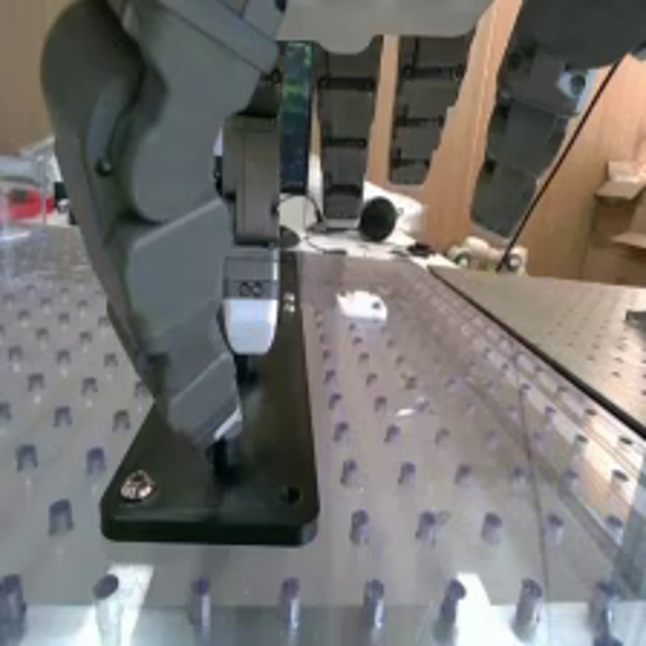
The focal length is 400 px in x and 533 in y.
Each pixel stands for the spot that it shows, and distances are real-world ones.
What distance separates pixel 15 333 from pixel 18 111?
308.9 centimetres

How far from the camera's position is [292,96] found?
1.106m

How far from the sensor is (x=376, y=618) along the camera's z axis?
0.109 metres

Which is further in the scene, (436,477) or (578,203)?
(578,203)

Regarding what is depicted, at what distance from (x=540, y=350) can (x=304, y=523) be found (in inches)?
10.42

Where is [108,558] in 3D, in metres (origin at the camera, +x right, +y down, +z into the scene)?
(-0.064, 0.052, 0.115)

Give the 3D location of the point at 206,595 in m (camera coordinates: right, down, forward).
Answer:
(-0.033, 0.057, 0.108)

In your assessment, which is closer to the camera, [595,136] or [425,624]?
[425,624]

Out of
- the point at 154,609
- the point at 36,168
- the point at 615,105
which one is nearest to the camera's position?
the point at 154,609

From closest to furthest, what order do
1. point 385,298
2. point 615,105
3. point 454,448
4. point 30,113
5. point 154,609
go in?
point 154,609 → point 454,448 → point 385,298 → point 30,113 → point 615,105

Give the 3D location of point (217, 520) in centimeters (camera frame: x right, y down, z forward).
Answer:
(-3.4, 4.7, 12.2)

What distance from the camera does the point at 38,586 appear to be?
10.6 cm

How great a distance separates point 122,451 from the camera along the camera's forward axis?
156 millimetres

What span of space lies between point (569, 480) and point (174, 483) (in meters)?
0.163

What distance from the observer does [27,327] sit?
243 mm

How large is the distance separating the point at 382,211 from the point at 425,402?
37.50 inches

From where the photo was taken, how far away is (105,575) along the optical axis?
0.362 ft

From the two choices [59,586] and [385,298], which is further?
[385,298]

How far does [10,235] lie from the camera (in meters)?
0.428

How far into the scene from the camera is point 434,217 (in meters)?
2.811

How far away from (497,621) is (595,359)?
26.1 centimetres

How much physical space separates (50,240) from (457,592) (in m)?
0.503

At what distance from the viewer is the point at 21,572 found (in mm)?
109
